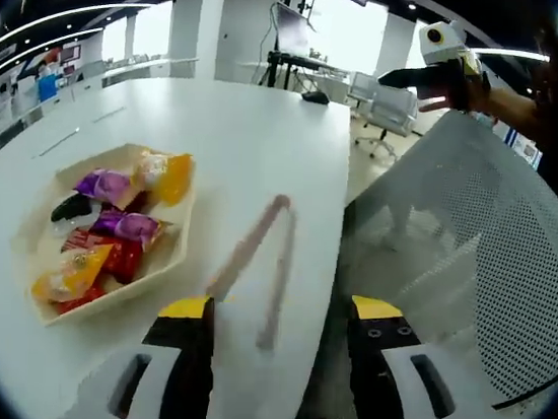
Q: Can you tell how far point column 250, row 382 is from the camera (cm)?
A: 9.5 centimeters
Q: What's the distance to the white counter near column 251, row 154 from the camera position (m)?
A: 0.286 meters
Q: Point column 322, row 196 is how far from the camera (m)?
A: 0.239 meters
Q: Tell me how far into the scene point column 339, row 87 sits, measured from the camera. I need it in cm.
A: 210.3 centimeters
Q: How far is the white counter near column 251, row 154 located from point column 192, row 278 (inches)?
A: 7.6 inches
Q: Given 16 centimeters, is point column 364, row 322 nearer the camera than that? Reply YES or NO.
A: YES
